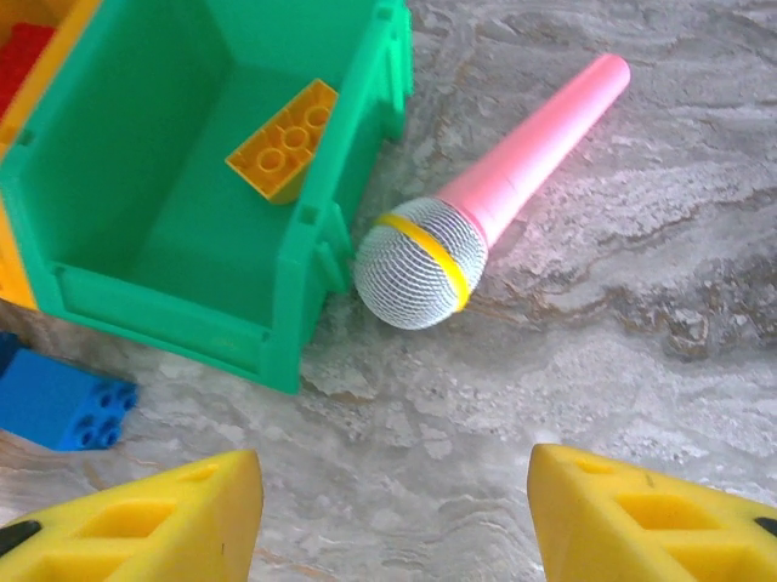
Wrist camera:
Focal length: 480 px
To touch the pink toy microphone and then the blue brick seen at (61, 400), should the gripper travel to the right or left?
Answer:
left
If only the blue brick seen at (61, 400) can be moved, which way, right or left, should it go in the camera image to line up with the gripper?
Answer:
right
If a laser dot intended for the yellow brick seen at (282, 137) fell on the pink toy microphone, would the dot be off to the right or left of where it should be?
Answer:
right
